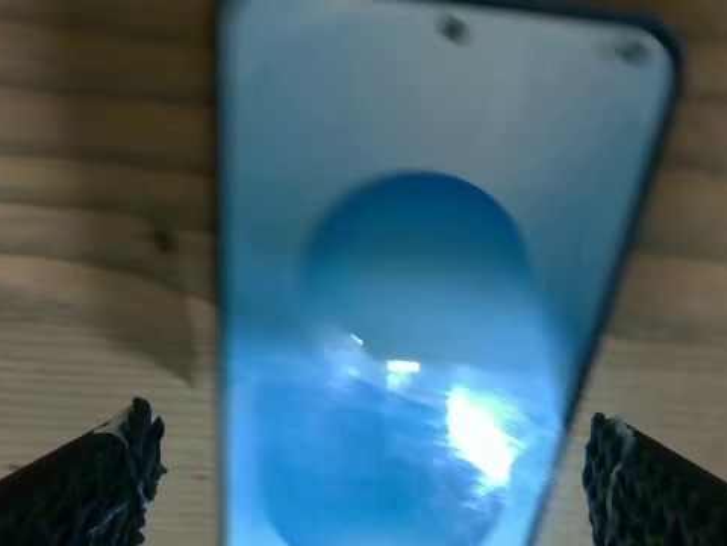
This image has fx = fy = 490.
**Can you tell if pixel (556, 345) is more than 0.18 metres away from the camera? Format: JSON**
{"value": false}

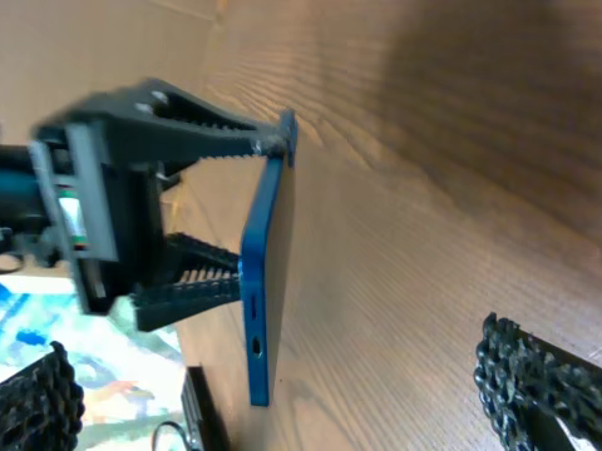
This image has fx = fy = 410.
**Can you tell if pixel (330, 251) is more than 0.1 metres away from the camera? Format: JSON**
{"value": true}

